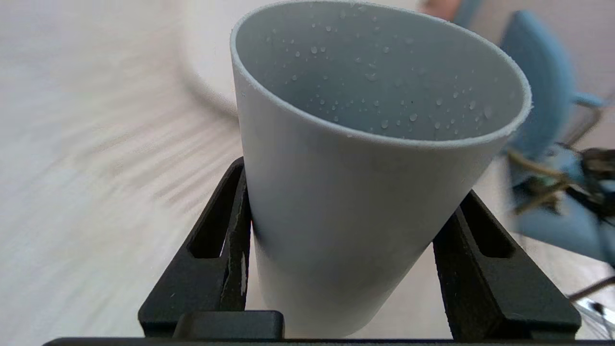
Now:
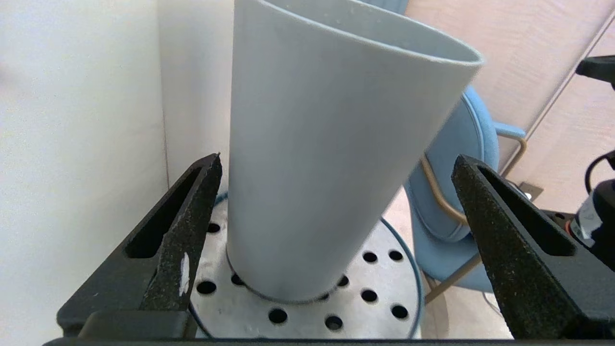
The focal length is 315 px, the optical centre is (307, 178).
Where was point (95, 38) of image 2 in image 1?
out of view
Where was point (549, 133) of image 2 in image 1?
out of view
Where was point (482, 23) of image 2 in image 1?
out of view
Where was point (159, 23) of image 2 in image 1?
out of view
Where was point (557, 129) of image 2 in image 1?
out of view
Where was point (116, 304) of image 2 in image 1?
on the gripper
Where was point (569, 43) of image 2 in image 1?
out of view
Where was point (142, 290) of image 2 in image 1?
on the gripper
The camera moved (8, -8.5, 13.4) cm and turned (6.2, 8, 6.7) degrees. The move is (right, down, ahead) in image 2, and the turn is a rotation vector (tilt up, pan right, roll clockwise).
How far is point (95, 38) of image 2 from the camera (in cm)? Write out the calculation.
Match in image 1: out of view, so can't triangulate
Estimated depth ≈ 8.6 cm
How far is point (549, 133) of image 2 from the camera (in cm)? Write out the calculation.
Match in image 1: out of view, so can't triangulate
Estimated depth ≈ 122.0 cm
